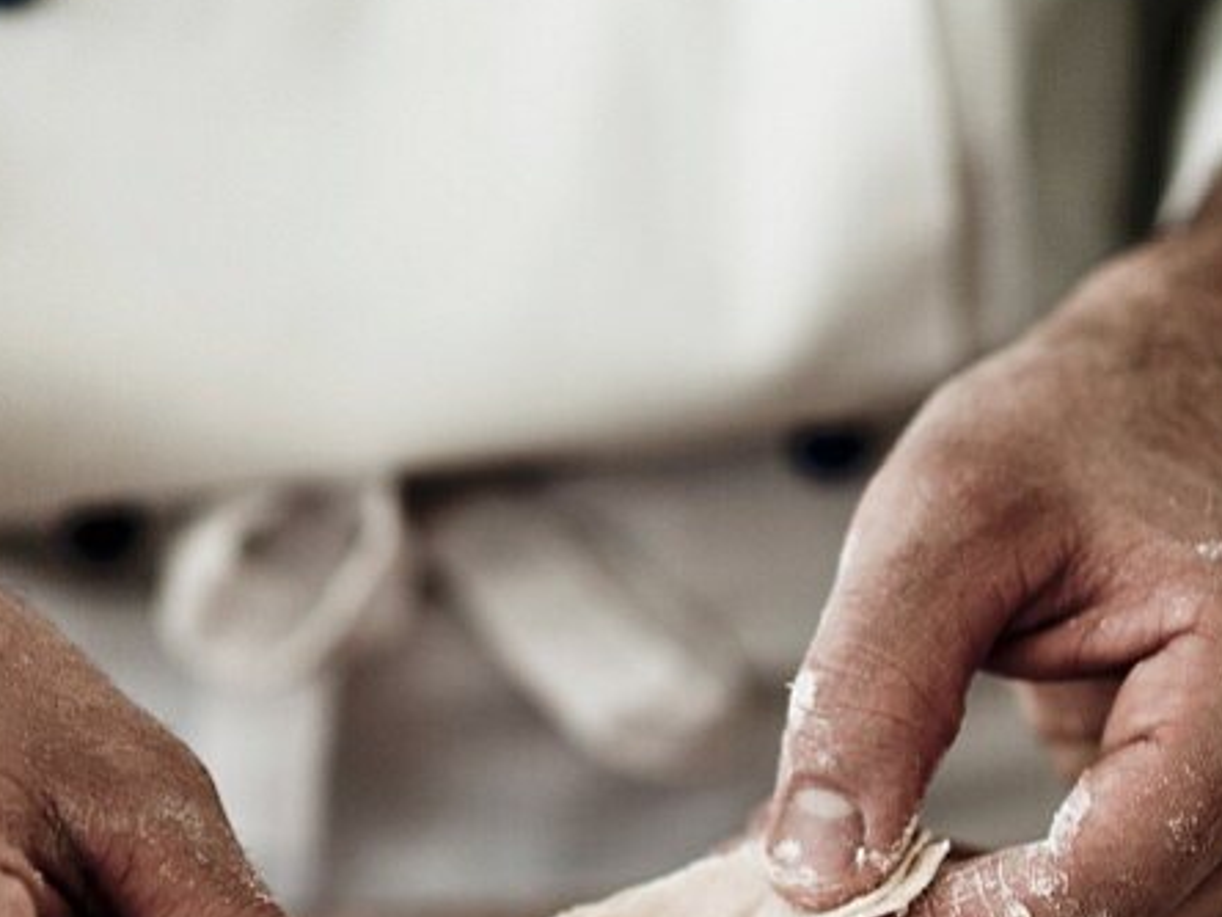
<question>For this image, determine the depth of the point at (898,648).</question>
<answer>39.5 cm</answer>
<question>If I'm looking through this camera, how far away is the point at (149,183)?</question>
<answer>57.7 cm</answer>
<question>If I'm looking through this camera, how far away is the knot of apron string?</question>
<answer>62.2 cm</answer>
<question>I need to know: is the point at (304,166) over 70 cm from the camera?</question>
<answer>No</answer>
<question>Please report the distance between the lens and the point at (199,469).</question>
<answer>60.8 cm</answer>
